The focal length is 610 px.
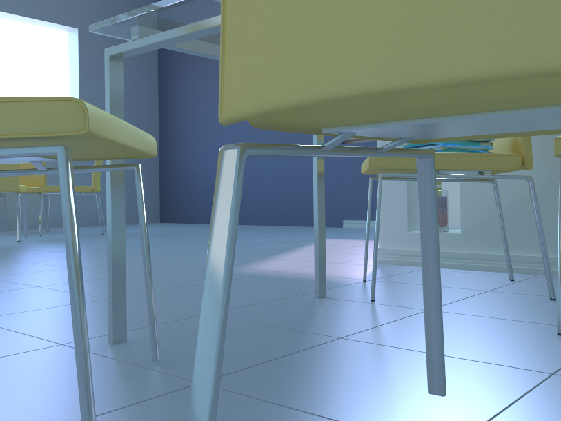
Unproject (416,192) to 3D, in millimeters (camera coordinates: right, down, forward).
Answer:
(533, -69, 2391)

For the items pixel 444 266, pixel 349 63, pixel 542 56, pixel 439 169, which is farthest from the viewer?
pixel 444 266

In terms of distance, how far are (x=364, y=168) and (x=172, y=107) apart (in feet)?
17.1

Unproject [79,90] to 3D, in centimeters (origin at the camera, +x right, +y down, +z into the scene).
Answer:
(-201, -120, 610)

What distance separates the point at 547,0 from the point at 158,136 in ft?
22.1

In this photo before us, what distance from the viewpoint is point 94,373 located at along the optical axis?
3.17 feet

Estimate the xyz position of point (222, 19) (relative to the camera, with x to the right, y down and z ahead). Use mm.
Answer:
(-47, -154, 490)

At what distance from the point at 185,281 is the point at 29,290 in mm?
466

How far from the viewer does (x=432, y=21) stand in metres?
0.35

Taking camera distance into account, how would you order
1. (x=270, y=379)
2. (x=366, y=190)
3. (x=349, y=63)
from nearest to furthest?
(x=349, y=63) < (x=270, y=379) < (x=366, y=190)

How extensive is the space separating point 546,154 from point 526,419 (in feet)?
4.76

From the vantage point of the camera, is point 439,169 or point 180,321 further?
point 439,169

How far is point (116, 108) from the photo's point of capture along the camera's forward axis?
1151mm

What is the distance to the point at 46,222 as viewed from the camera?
5.52m

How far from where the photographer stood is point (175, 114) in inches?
262

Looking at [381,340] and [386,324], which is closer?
[381,340]

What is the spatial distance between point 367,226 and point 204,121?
4.65 meters

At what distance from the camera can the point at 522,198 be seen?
2.05 meters

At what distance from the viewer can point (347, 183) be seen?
5.18 metres

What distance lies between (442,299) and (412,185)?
853mm

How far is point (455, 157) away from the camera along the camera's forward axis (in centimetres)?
154

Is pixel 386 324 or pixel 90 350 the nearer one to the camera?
pixel 90 350

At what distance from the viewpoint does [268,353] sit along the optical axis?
1.07 m
